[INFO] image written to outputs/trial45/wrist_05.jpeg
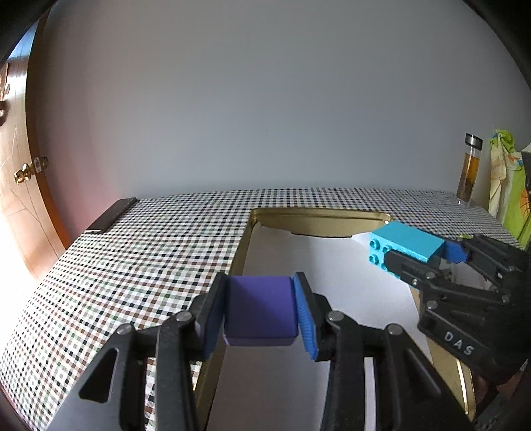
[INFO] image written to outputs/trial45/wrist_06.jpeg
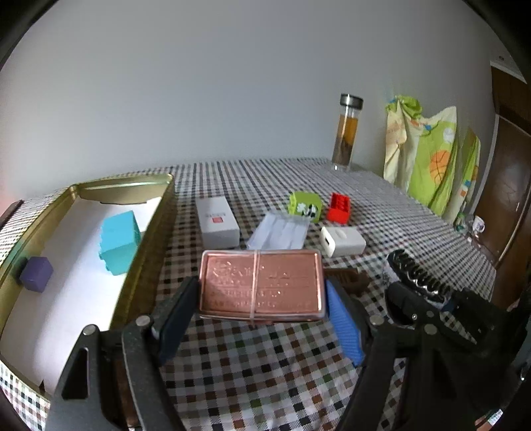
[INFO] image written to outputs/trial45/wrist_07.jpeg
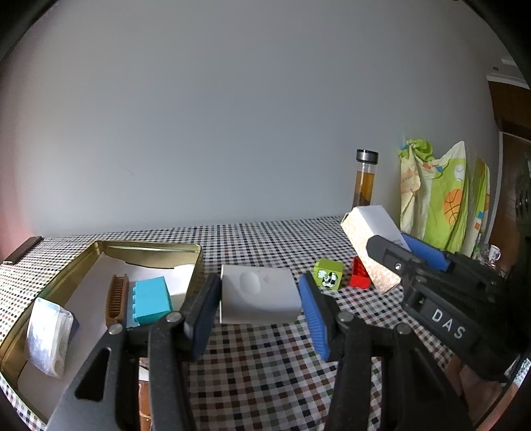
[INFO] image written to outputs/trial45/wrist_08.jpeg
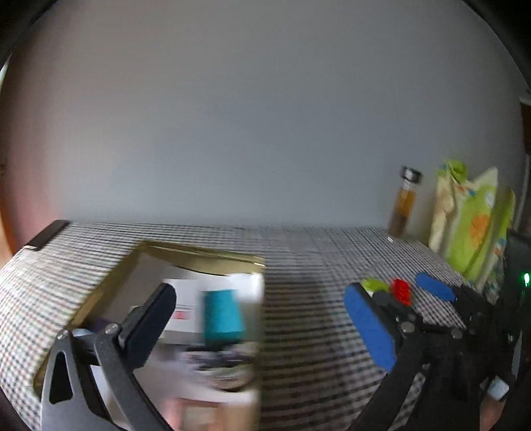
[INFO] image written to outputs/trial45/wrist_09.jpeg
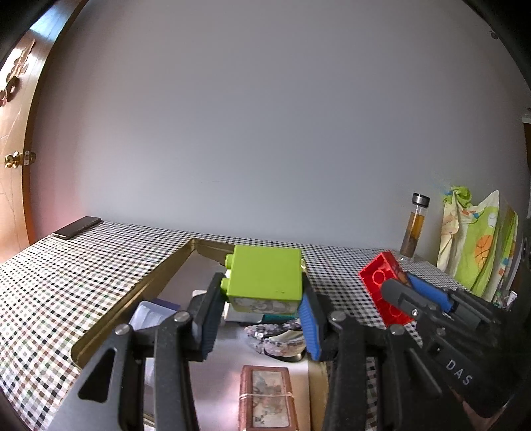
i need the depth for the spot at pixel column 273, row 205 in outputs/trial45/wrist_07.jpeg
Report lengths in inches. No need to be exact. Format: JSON {"estimate_in": 21}
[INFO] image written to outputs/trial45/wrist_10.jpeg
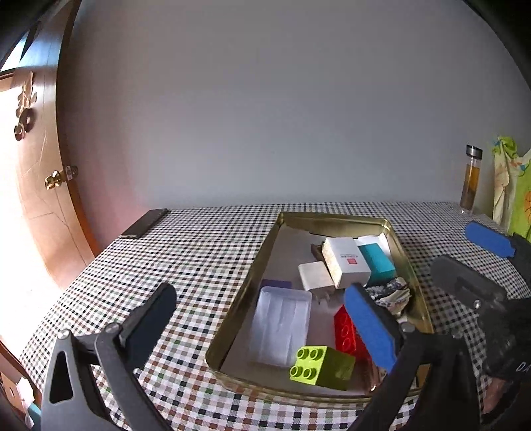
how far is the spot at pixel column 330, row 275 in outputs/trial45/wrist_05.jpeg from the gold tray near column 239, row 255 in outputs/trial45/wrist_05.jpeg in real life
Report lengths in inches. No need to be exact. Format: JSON {"estimate_in": 4}
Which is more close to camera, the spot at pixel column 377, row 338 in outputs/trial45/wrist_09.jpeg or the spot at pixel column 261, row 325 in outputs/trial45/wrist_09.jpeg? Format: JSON {"estimate": "spot at pixel column 377, row 338 in outputs/trial45/wrist_09.jpeg"}
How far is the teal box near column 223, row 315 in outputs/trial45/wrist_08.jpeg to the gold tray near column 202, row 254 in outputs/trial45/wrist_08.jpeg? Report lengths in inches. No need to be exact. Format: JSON {"estimate_in": 5}
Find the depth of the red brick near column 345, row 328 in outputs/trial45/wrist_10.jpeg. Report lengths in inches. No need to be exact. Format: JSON {"estimate_in": 7}
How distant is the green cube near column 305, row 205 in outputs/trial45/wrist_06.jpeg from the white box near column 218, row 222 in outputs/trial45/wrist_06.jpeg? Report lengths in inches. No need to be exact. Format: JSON {"estimate_in": 5}
